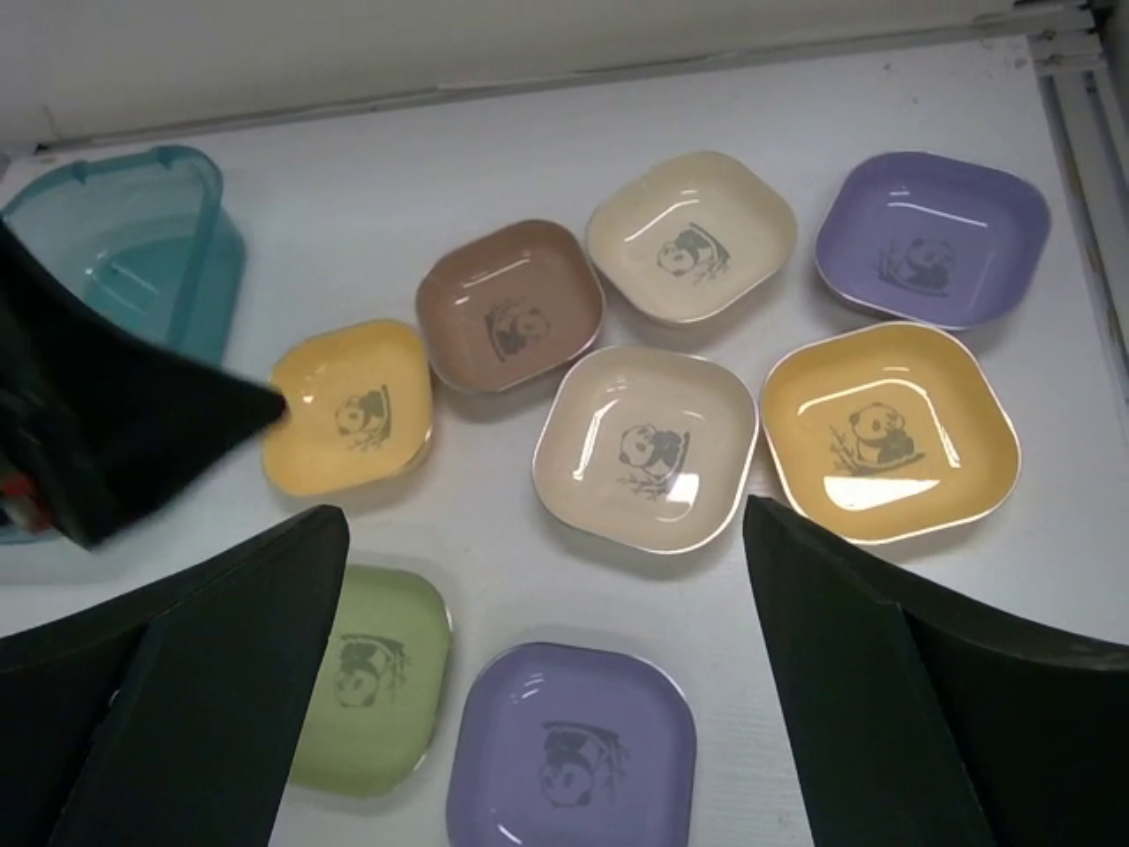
Q: To place the yellow plate at [888, 427] at the horizontal centre of the image, should we move it left or right?
A: left
Q: Which horizontal direction in the frame leads the cream plate at [648, 436] to the yellow plate at [888, 427]?
A: right
Q: Based on the image, is the yellow plate at [888, 427] more than 8 inches across?
A: no
